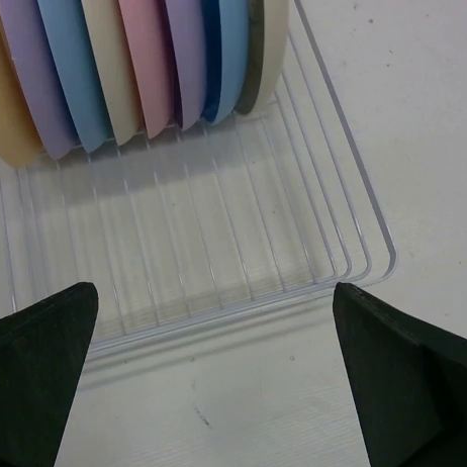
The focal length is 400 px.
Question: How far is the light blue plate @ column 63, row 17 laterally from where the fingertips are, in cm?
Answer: 9.6 cm left

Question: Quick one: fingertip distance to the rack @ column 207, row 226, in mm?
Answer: 246 mm

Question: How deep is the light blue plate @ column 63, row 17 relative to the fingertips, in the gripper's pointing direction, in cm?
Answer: 17.9 cm

